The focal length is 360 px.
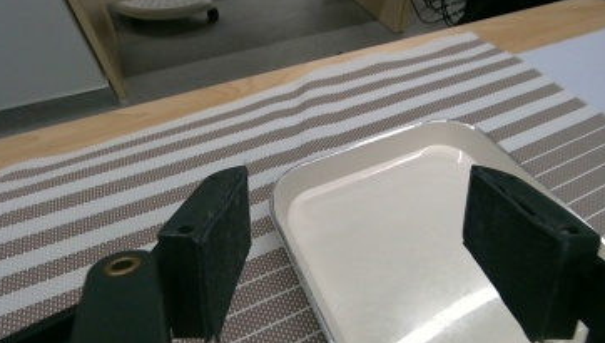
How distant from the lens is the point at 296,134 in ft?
0.866

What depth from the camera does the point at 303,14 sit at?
166.3cm

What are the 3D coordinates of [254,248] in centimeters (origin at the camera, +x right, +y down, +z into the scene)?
(-2.6, 4.3, 20.3)

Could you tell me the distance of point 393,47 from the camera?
1.222ft

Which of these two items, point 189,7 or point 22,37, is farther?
point 189,7

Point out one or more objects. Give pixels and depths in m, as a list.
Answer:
- white square plate (398, 238): 0.204 m
- striped placemat (131, 196): 0.231 m

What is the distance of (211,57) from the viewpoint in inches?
56.12

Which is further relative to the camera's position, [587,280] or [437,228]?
[437,228]

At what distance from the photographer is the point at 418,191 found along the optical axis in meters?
0.226

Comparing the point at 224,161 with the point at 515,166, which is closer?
the point at 515,166

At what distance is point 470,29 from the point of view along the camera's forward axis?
406 millimetres

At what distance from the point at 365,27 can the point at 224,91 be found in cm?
141.2

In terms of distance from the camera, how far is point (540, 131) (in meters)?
0.262

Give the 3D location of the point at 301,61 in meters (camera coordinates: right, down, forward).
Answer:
(-0.002, -0.428, 1.408)

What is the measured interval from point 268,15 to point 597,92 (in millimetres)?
1562

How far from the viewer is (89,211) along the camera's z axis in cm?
22.4

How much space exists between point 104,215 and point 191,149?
0.224 feet

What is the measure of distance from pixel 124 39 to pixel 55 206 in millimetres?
1536
